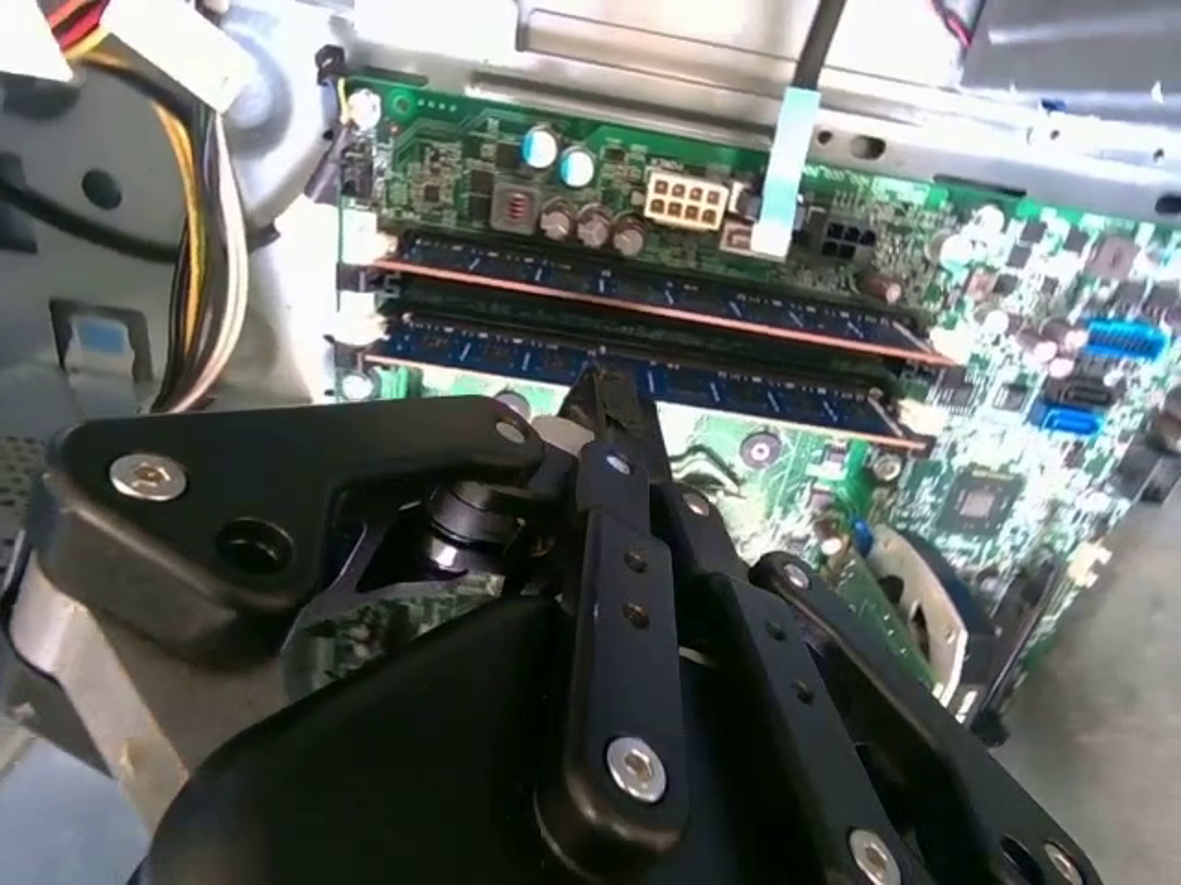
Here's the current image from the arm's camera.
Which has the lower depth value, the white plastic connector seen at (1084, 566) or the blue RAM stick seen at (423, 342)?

blue RAM stick

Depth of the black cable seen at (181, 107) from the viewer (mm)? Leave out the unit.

172

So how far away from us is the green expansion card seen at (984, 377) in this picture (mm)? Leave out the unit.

205

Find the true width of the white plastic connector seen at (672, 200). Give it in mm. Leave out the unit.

11

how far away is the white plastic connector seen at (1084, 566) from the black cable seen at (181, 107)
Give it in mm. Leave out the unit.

289

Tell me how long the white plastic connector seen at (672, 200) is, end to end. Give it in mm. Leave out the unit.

19

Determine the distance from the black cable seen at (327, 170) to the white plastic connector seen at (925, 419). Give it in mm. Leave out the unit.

165

